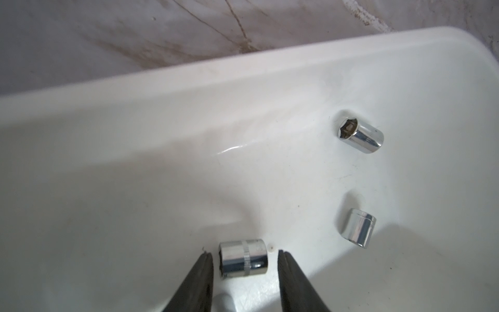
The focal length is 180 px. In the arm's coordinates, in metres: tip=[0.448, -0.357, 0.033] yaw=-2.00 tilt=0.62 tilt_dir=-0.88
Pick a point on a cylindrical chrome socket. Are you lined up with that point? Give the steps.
Cylindrical chrome socket: pixel (243, 255)
Going straight down, the gripper lands at: (247, 261)
Gap right in the picture ≈ -0.003 m
Gap up in the picture ≈ 0.003 m
Picture right, in the arm's axes = (cos(yaw), sin(yaw)) = (cos(-2.00), sin(-2.00)) = (-0.416, -0.909)
Picture up, in the arm's axes = (-sin(yaw), cos(yaw)) = (0.909, -0.416)
Move = gap right * picture right + gap up * picture up = -0.003 * (-0.416, -0.909) + 0.003 * (0.909, -0.416) = (0.004, 0.001) m
Goal = tip + move = (0.448, -0.357) + (0.004, 0.001) = (0.452, -0.356) m
Distance to move = sqrt(0.004^2 + 0.001^2) = 0.004 m
Lined up (within 0.02 m)? 0.004 < 0.02, so yes
